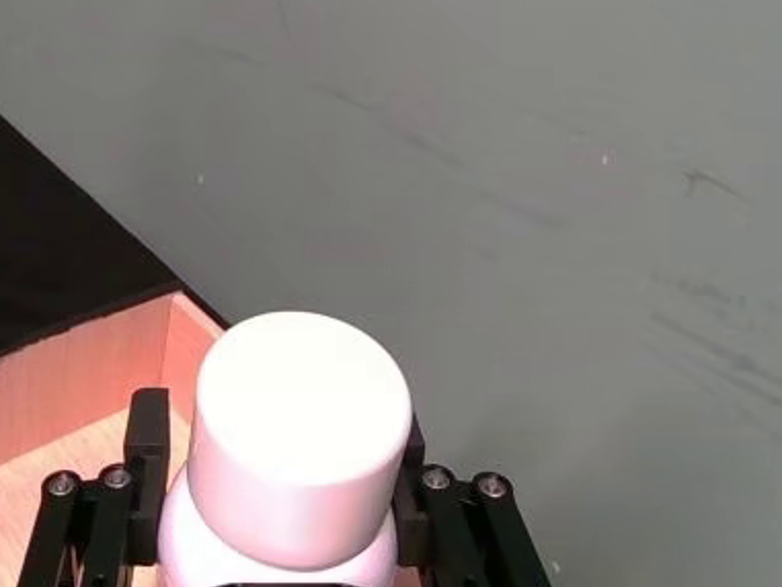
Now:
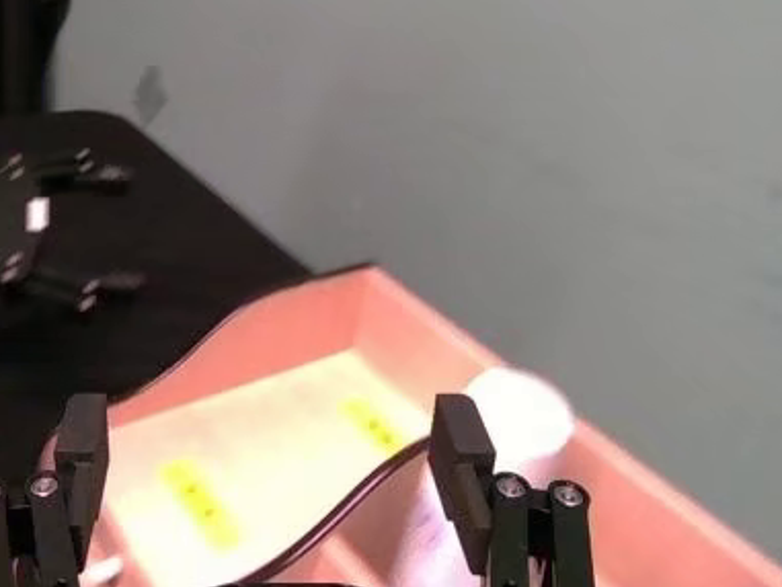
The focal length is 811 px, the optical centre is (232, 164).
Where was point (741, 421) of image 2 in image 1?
[649, 456]
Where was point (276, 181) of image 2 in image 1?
[114, 149]
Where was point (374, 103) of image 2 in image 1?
[213, 55]
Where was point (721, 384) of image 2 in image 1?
[624, 411]
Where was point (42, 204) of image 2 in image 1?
out of view
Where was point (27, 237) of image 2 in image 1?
out of view
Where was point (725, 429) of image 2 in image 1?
[629, 465]
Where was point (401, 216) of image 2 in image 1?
[250, 193]
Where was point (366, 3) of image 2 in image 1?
out of view
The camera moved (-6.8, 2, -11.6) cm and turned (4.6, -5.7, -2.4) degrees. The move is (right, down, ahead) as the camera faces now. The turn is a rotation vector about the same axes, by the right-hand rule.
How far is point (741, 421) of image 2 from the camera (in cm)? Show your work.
Match in image 1: (649, 456)
Lens distortion: small
Without the rotation = (649, 456) rotated by (-4.6, 5.7, 2.4) degrees = (759, 573)
Disparity in y = 573 - 421 = 152 px
Pixels from centre = 573 - 164 = 409 px
Depth = (focal length * move down - pixels from centre * move ahead) / disparity = (811 * 2 - 409 * (-11.6)) / 152 = (1622 - (-4744.4)) / 152 = 6366.4 / 152 = 41.9 cm
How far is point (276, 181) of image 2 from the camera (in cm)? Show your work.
Match in image 1: (114, 149)
Lens distortion: small
Without the rotation = (114, 149) rotated by (-4.6, 5.7, 2.4) degrees = (195, 211)
Disparity in x = 195 - 276 = -81 px
Pixels from centre = 195 - 232 = -37 px
Depth = (focal length * move right - pixels from centre * move ahead) / disparity = (811 * (-6.8) - (-37) * (-11.6)) / (-81) = (-5514.8 - 429.2) / (-81) = -5944 / (-81) = 73.4 cm
